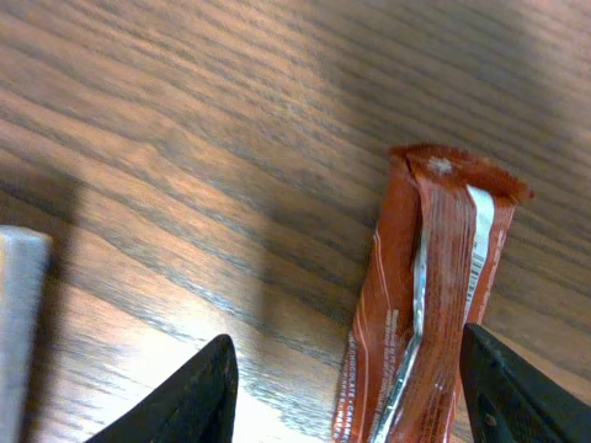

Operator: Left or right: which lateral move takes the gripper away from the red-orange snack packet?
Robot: left
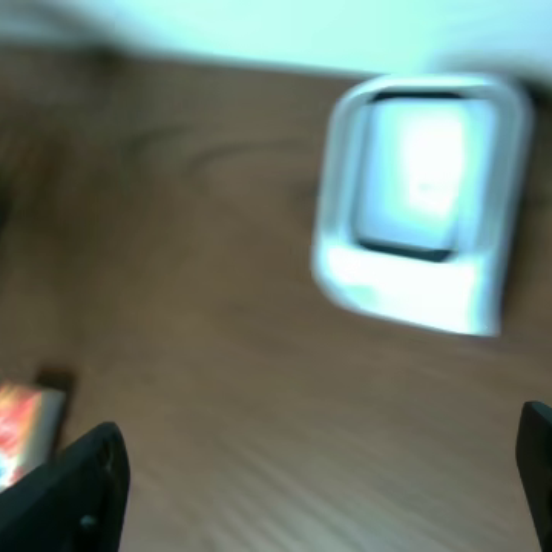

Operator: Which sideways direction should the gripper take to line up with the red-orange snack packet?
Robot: left
